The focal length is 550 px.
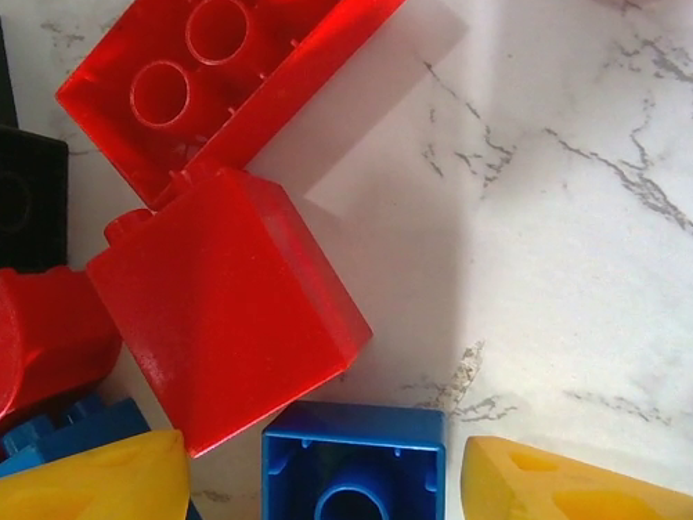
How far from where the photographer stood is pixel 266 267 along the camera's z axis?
8.7 cm

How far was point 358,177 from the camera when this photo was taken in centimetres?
11.5

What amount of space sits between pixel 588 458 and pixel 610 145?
6.1 centimetres

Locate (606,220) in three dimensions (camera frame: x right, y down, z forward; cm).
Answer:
(5.0, -0.8, 10.6)

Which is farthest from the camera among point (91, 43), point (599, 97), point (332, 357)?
point (91, 43)

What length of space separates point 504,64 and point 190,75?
6.1 centimetres

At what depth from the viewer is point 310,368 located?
0.086 metres

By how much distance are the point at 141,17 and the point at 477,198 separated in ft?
0.245

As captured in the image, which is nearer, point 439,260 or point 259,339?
point 259,339

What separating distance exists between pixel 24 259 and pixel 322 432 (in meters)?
0.075

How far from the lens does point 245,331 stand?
0.288 feet

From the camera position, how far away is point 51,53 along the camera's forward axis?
128 mm

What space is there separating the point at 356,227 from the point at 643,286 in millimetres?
57

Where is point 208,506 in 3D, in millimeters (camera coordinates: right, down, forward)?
(-32, 56, 123)

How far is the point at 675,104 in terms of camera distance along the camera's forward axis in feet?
0.339

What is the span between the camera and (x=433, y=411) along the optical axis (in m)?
0.112

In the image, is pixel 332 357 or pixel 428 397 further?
pixel 428 397

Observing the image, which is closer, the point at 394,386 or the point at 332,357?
the point at 332,357

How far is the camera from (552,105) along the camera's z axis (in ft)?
0.352

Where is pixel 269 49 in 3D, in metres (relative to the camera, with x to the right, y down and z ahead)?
(-0.014, -0.039, 0.100)

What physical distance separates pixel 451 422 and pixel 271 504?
0.129 feet

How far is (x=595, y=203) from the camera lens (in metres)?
0.106

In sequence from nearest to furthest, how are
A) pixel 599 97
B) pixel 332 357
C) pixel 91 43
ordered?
pixel 332 357 < pixel 599 97 < pixel 91 43
